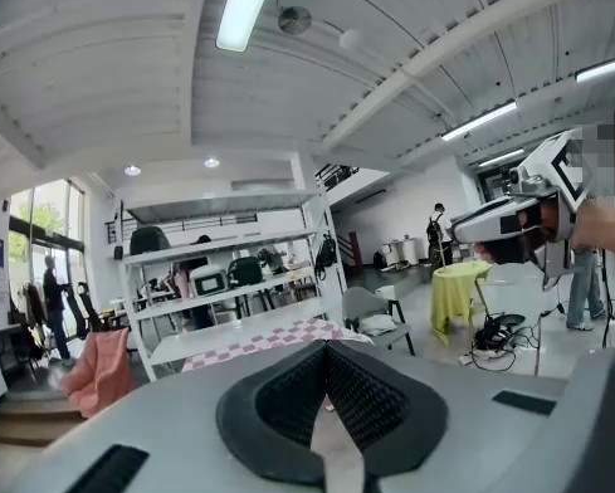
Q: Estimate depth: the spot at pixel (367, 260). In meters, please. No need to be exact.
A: 6.0
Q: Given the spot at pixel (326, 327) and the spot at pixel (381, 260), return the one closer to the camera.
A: spot at pixel (326, 327)
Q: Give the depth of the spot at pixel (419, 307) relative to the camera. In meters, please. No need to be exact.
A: 2.5
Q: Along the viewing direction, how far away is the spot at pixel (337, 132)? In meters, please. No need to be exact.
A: 2.4
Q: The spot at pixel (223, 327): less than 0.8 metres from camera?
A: no
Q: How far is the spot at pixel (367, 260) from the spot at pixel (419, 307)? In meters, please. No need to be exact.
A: 3.6
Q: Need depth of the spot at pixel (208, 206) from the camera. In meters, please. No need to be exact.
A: 1.8
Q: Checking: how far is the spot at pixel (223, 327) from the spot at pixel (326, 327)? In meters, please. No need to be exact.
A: 1.3
